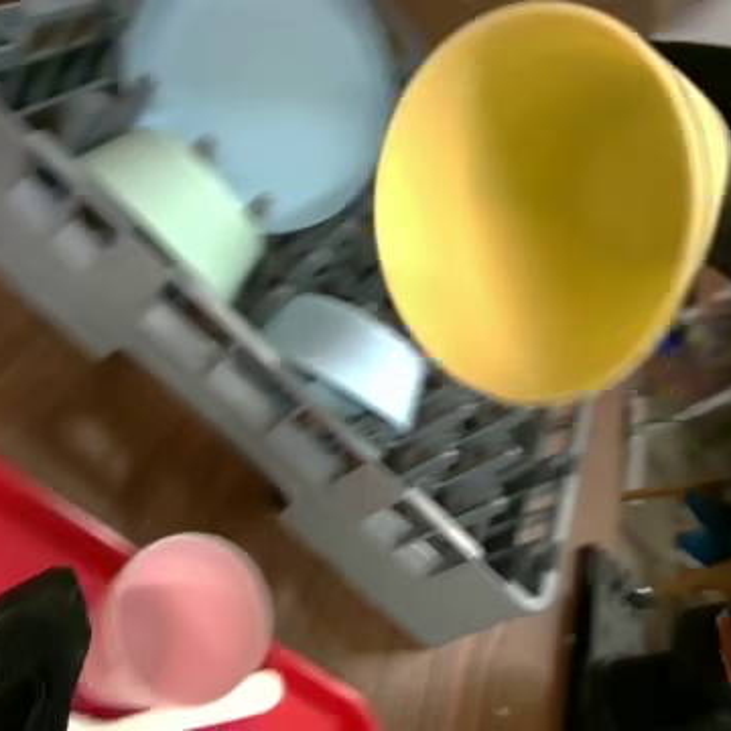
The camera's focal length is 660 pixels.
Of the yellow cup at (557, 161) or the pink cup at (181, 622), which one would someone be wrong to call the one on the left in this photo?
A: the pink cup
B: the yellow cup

B

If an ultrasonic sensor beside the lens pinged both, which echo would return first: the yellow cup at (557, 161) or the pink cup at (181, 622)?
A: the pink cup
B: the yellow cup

B

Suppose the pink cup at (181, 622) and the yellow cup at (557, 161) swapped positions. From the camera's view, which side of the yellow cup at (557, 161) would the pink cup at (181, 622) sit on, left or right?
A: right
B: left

A

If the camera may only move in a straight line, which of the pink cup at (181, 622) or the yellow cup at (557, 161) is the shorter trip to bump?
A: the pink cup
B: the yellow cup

B

